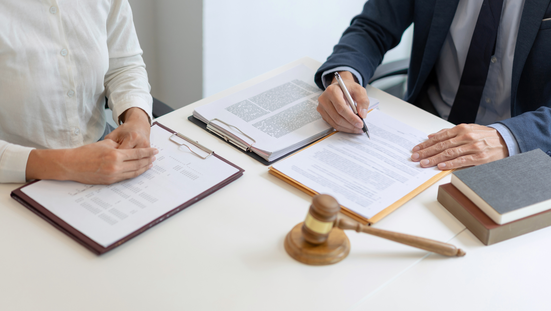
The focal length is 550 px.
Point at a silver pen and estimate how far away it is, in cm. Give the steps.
Position in the image: (351, 102)
Edge pixels: (335, 72), (370, 138)
Apparent span = √((370 − 335)² + (138 − 72)²) = 75 px
Physical span ≈ 14.6 cm
Distance from the camera = focal length × physical span ÷ apparent span = 550 × 14.6 ÷ 75 = 107.1 cm
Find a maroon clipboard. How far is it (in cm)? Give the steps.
Position in the image: (92, 242)
Edge pixels: (17, 201), (242, 175)
Apparent span = √((242 − 17)² + (201 − 175)²) = 226 px
Physical span ≈ 33.8 cm
Distance from the camera = focal length × physical span ÷ apparent span = 550 × 33.8 ÷ 226 = 82.3 cm
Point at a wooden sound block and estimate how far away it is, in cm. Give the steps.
Position in the image: (317, 251)
Edge pixels: (285, 245), (349, 249)
Apparent span = √((349 − 285)² + (249 − 245)²) = 64 px
Physical span ≈ 9.4 cm
Distance from the camera = focal length × physical span ÷ apparent span = 550 × 9.4 ÷ 64 = 80.8 cm
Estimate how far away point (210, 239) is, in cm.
82.0
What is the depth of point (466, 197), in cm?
87.6
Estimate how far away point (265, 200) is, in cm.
90.1
